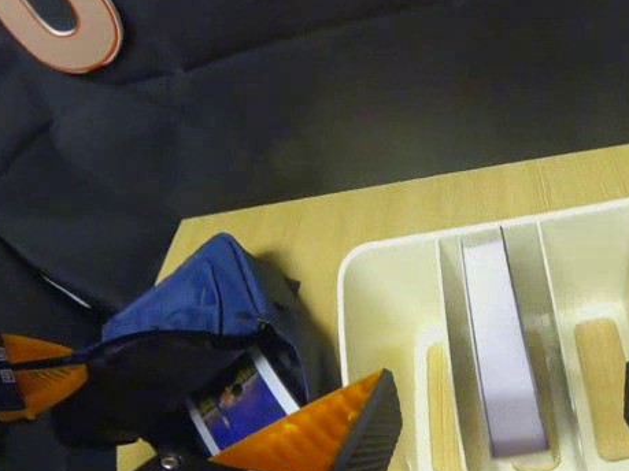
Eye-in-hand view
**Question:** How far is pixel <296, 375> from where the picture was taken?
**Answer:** about 47.9 cm

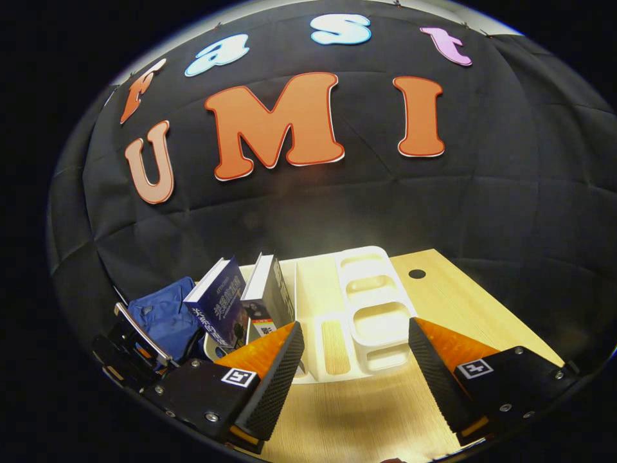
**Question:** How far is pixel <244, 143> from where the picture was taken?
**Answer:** about 47.7 cm

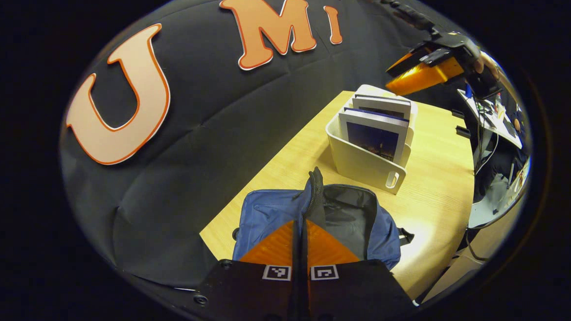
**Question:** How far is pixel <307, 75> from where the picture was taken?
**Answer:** about 52.6 cm

